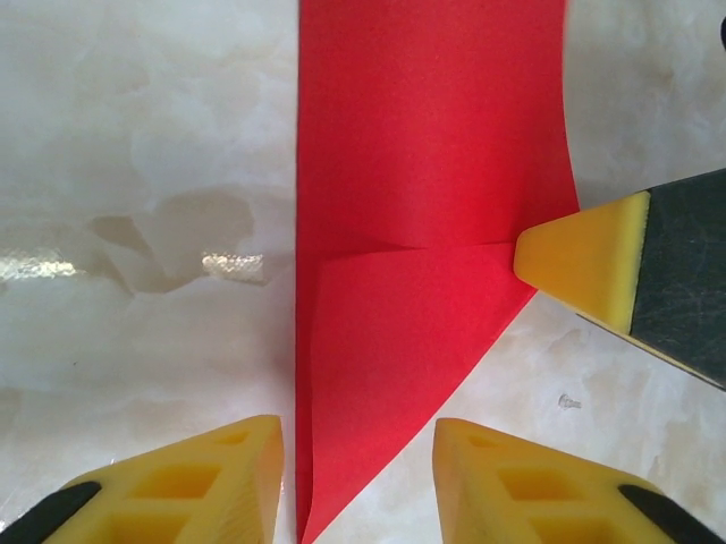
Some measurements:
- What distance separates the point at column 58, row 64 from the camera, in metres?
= 0.105
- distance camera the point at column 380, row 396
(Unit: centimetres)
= 14.5
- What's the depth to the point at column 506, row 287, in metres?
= 0.163
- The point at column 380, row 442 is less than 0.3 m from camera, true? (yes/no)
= yes
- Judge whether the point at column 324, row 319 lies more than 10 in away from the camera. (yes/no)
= no
